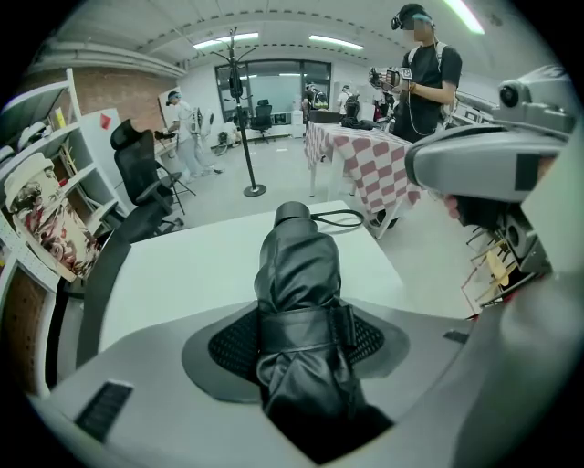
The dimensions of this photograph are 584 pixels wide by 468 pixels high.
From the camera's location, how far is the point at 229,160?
2592 millimetres

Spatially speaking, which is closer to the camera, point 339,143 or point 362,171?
point 339,143

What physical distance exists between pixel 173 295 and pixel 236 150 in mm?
3951

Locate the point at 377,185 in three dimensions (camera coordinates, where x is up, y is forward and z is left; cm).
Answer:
(26.4, 67.8, -46.3)

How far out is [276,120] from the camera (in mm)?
3645

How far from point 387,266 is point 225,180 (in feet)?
7.564

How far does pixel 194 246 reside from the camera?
15.6 cm

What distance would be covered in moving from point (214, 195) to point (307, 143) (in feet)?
4.403

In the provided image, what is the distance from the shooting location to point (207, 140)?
10.613 ft

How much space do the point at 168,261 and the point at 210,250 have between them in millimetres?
62

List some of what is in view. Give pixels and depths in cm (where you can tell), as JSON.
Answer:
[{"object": "umbrella", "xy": [297, 275]}, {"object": "office chair", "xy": [147, 175]}, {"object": "standing person", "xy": [424, 78]}, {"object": "coat stand", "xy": [242, 121], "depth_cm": 107.5}]

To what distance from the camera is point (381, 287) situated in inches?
4.64

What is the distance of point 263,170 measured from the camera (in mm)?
2120

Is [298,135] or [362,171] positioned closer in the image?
[362,171]

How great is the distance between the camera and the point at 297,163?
7.538 ft

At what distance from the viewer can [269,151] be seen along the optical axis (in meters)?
2.865

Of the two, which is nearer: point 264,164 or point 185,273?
point 185,273

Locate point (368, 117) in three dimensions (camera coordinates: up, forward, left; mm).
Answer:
(3841, 3474, -2470)
